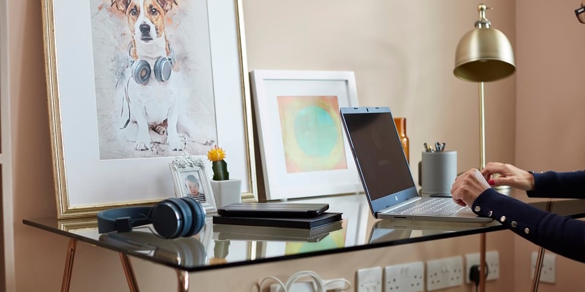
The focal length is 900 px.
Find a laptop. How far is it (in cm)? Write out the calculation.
Pixel: (393, 171)
Edge pixels: (339, 109), (434, 220)
Size in pixels = √((434 − 339)² + (220 − 109)²) = 146 px
Real size ≈ 31.2 cm
Distance = focal length × real size / size in pixels = 900 × 31.2 / 146 = 192.3 cm
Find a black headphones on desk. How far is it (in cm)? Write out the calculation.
Pixel: (158, 216)
Edge pixels: (97, 221), (205, 216)
Size in pixels = √((205 − 97)² + (221 − 216)²) = 108 px
Real size ≈ 18.6 cm
Distance = focal length × real size / size in pixels = 900 × 18.6 / 108 = 155.0 cm
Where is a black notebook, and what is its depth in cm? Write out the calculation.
Pixel: (280, 221)
Edge pixels: (213, 222), (340, 219)
Size in pixels = √((340 − 213)² + (222 − 219)²) = 127 px
Real size ≈ 23.4 cm
Distance = focal length × real size / size in pixels = 900 × 23.4 / 127 = 165.8 cm
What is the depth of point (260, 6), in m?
2.17
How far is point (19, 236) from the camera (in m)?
1.85
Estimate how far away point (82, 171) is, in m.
1.84
